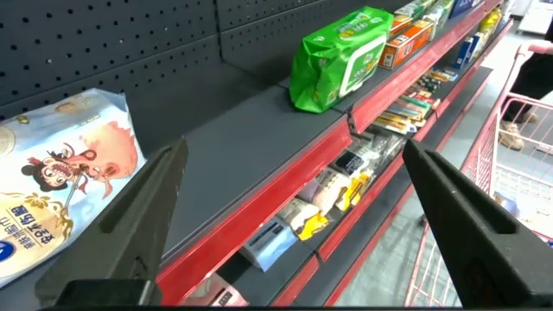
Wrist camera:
What distance separates the green pack @ (340, 56) from the surface at (462, 116) in centimeters? Roughly is fine. Reply in plain English. -> Close to 184 centimeters.
Need depth of the green pack @ (340, 56) from the camera. Measure in centimeters. Roughly is fine. Reply in plain English. -> Its depth is about 38 centimeters.
Distance of the surface at (462, 116) from the lens in centimeters? Roughly is fine. Reply in plain English. -> I'd say 183 centimeters.
Does the white pack @ (60, 187) lie beyond 40 centimeters of the camera? -> No
What's the additional depth of the surface at (192, 86) compared with the surface at (360, 30) in centimeters? Roughly is fine. Reply in plain English. -> 9 centimeters, approximately.
The surface at (354, 108): less than 33 centimeters from camera? -> No
Tell me how far into the scene the surface at (361, 224) sits, measured from the camera. Measure in centimeters. Roughly is fine. Reply in plain English. -> Estimated at 122 centimeters.
Check whether the distance from the camera to the surface at (285, 93) exceeds 20 centimeters. -> Yes
